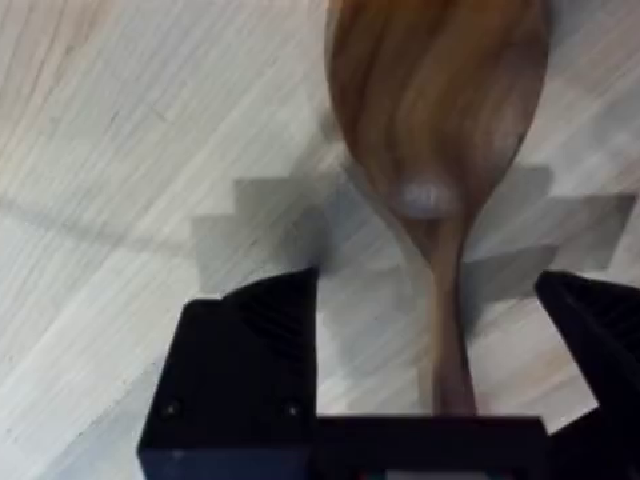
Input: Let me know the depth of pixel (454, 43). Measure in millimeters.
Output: 145 millimeters
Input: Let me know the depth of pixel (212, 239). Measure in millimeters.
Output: 192 millimeters
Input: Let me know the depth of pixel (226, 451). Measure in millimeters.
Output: 107 millimeters
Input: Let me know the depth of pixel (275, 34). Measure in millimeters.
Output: 153 millimeters
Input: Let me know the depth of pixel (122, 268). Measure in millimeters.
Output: 195 millimeters
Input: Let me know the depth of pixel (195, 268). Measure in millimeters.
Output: 198 millimeters
